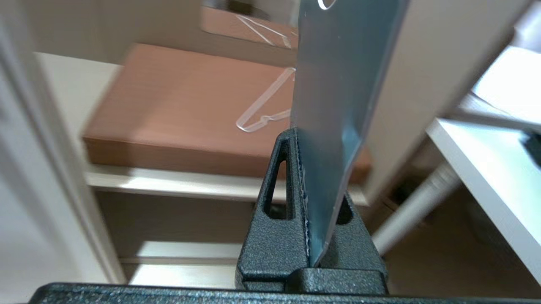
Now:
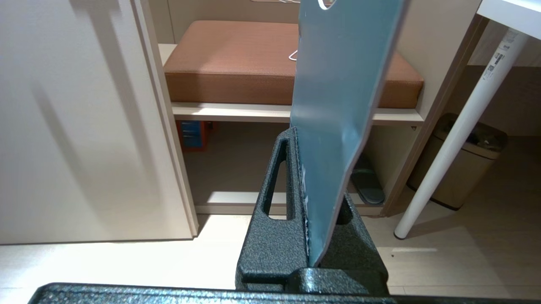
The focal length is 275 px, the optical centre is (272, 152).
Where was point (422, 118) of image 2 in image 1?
[365, 199]
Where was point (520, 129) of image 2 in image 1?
hidden
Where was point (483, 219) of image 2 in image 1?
[407, 269]
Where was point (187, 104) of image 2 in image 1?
[113, 168]
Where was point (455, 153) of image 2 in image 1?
[392, 243]
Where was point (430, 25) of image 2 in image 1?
[386, 113]
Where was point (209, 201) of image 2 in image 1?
[138, 254]
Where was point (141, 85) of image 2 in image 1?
[45, 183]
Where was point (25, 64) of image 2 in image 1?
out of view
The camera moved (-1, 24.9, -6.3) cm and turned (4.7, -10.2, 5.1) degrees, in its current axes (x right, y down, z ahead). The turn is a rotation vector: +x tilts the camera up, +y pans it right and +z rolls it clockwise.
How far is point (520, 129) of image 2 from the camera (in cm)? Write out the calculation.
Same point in image 1: hidden, so can't triangulate
Estimated depth ≈ 140.2 cm
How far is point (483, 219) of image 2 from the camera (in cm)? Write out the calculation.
Same point in image 1: (407, 269)
Lens distortion: small
Corrected for the turn = (407, 269) rotated by (-4.7, 10.2, -5.1) degrees = (495, 296)
Parallax in y = 296 - 219 = 77 px
Pixels from centre = 296 - 152 = 144 px
Depth = (focal length * move down - pixels from centre * move ahead) / parallax = (275 * 24.9 - 144 * (-6.3)) / 77 = (6847.5 - (-907.2)) / 77 = 7754.7 / 77 = 100.7 cm
